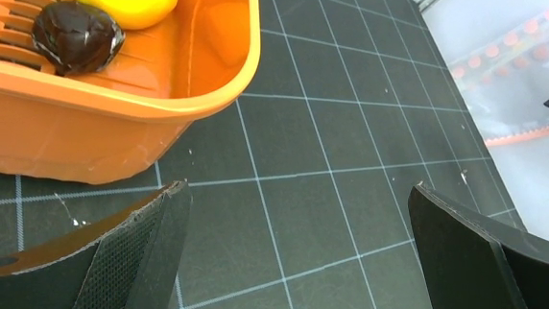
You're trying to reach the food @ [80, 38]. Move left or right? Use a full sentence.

The side of the gripper that the food @ [80, 38] is on is the left.

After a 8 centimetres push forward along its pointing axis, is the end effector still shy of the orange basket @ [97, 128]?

Nope.

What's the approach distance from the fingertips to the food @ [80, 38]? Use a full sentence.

Ignoring sideways offset, the food @ [80, 38] is ahead of the fingertips along the gripper's axis by 16.4 centimetres.

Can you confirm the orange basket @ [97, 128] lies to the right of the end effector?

Nope.

